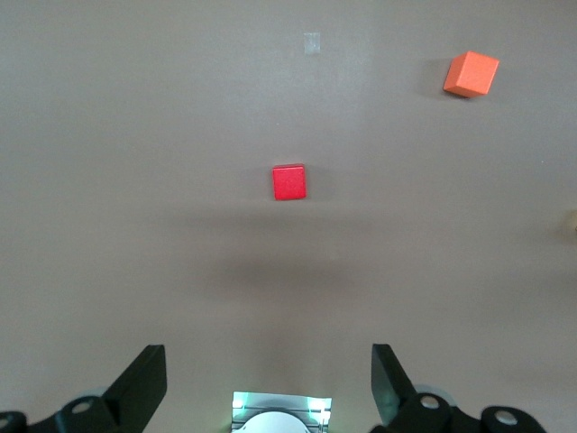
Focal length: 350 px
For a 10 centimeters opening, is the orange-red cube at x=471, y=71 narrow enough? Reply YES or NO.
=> YES.
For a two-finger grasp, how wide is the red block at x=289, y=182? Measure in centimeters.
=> Around 4.9 centimeters.
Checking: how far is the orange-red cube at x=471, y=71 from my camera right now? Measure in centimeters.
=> Around 50.3 centimeters.
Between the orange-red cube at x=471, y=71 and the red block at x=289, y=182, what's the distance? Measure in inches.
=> Around 12.2 inches.
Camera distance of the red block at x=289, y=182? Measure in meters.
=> Around 0.542 meters.
